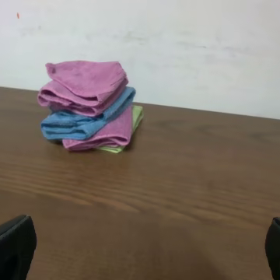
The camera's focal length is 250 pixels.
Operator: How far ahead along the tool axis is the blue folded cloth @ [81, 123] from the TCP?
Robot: 0.296 m
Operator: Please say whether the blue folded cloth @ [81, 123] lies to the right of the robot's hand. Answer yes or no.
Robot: No
